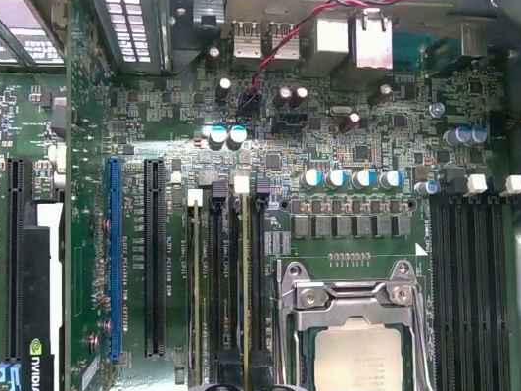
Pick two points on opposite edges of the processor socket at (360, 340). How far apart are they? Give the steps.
Physical span ≈ 7.5 cm
Edge pixels: (276, 340), (426, 340)
Span in pixels = 426 - 276 = 150 px
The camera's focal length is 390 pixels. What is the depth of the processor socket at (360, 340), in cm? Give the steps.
Distance = focal length × physical span / span in pixels = 390 × 7.5 / 150 = 19.5 cm
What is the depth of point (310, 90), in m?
0.196
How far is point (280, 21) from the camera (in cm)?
17.6
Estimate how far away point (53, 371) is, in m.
0.111
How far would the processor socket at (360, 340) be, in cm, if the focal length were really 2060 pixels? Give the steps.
Distance = focal length × physical span / span in pixels = 2060 × 7.5 / 150 = 103.0 cm
